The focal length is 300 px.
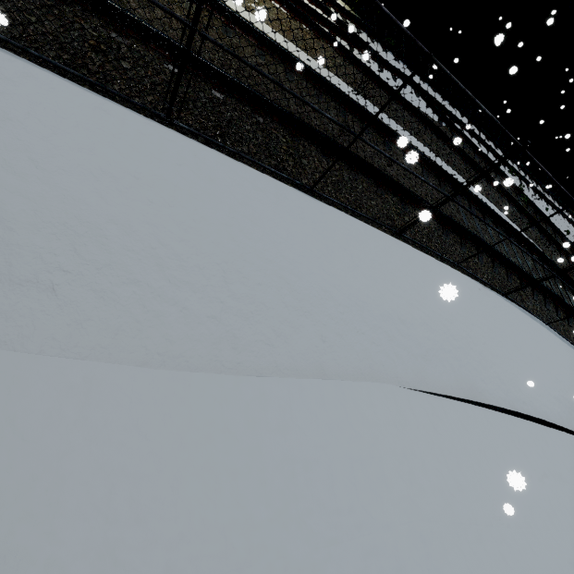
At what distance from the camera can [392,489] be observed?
2.79 meters

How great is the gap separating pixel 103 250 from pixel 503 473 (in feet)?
17.3

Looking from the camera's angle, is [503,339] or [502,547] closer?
[502,547]

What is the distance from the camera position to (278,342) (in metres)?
3.15

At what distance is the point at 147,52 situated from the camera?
12.1 ft

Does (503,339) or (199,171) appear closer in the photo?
(199,171)

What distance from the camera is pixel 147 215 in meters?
2.82

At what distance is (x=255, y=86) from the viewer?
15.9ft

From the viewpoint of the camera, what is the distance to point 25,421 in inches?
65.4

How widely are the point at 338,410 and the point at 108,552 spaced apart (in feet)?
6.40

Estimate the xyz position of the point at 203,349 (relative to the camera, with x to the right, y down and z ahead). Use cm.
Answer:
(-78, 59, 275)

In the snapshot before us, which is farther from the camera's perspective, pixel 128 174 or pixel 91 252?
pixel 128 174

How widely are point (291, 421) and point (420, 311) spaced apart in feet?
10.2

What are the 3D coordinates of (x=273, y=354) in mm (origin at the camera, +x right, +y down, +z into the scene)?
(-148, 706, 3098)

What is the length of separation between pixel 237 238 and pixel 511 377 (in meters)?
5.65

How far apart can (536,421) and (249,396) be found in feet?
17.8

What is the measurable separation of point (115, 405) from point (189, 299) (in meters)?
1.07

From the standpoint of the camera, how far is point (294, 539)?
7.05ft

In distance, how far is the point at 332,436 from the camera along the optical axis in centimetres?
269

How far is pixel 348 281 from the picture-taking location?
4070mm

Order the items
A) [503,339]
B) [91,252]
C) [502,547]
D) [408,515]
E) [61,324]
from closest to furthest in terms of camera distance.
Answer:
[61,324] → [91,252] → [408,515] → [502,547] → [503,339]

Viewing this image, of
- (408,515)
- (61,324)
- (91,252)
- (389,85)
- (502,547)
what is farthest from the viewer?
(389,85)

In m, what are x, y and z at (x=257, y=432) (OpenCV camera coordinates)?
(-0.24, 1.15, 2.35)
